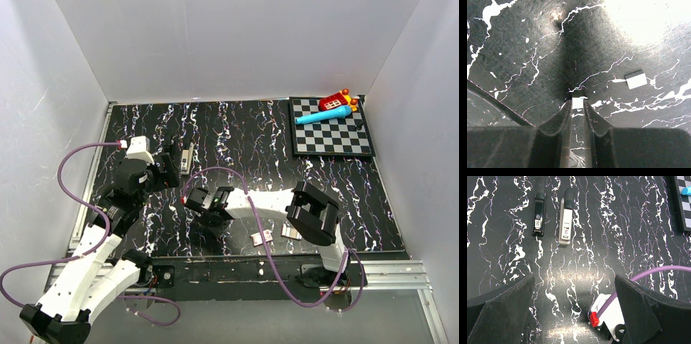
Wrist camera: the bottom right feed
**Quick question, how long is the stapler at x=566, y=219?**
16.0 cm

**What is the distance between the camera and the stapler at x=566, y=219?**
36.3 cm

